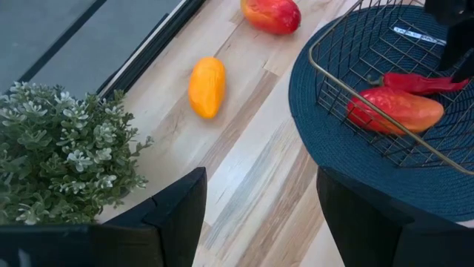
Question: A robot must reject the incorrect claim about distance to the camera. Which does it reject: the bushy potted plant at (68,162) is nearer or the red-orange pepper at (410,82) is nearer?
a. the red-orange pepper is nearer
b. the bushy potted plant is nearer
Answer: a.

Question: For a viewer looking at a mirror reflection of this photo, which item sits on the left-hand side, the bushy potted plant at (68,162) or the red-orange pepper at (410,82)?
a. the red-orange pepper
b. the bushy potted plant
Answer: a.

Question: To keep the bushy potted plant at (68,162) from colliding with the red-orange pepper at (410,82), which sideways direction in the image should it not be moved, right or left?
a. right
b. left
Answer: a.

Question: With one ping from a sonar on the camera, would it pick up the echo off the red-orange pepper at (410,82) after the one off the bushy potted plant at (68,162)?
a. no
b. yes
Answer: b.

